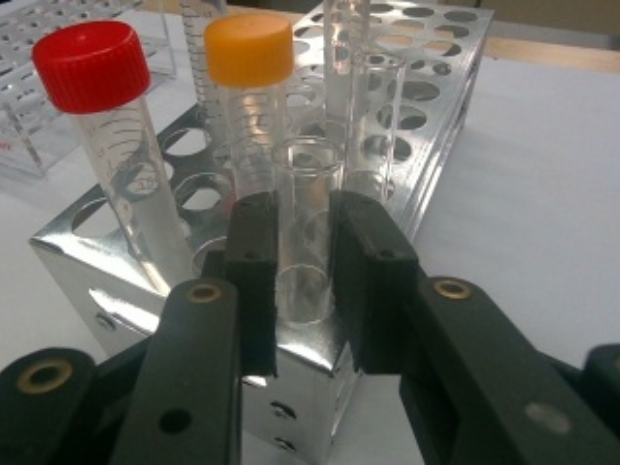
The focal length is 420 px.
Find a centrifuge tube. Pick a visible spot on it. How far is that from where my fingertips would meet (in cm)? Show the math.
Where the fingertips would meet: at (306, 256), depth ≈ 11.2 cm
Centrifuge tube: at (90, 59), depth ≈ 7.8 cm
Ahead = object depth − fingertip depth = 7.8 − 11.2 = -3.4 cm
Right of the fingertips ≈ -4.3 cm
Down from the fingertips ≈ -3.9 cm
Straight-line distance = √(ahead² + right² + down²) = √((-3.4)² + (-4.3)² + (-3.9)²) = 6.7 cm
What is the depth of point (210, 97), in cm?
16.7
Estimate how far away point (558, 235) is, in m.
0.216
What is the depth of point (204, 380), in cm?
5.4
